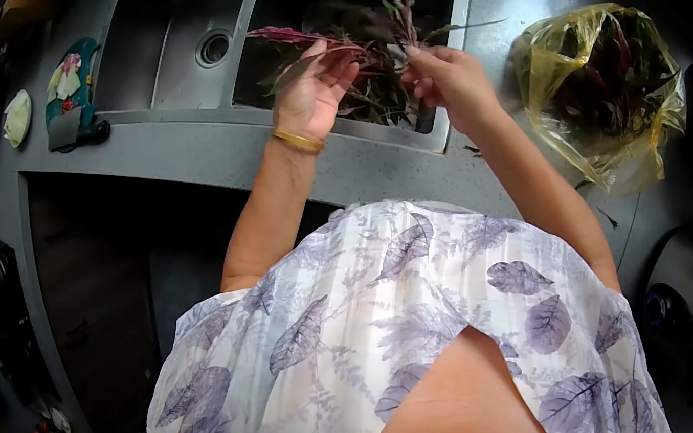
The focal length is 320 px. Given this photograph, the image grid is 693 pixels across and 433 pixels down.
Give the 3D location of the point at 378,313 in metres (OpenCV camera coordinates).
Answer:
(0.019, 0.056, 0.178)

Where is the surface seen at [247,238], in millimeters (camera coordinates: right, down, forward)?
(-110, 22, 341)

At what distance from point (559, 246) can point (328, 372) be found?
21.3 centimetres

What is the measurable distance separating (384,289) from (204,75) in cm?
73.5

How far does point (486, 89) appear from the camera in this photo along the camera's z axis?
0.27 metres

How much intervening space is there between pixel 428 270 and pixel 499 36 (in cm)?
41.4

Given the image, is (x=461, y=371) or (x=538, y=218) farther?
(x=538, y=218)

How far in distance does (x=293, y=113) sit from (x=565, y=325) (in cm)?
29.0

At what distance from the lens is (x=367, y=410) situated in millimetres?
129

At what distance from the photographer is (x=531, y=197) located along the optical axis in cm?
28.4

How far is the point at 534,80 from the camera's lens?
312 mm

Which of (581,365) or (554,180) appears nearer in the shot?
(581,365)

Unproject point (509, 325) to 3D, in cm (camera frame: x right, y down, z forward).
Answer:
(9.7, 6.1, 16.1)

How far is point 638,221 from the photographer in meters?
0.40

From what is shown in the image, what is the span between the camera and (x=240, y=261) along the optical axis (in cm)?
34.5

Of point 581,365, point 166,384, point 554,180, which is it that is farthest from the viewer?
point 554,180

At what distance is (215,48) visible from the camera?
708 mm

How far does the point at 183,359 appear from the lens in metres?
0.19

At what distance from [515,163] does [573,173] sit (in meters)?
0.23

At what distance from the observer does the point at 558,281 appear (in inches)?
7.98

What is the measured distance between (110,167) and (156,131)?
142 mm

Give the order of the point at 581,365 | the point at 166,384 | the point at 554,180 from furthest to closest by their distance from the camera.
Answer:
1. the point at 554,180
2. the point at 166,384
3. the point at 581,365

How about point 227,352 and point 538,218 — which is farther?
point 538,218
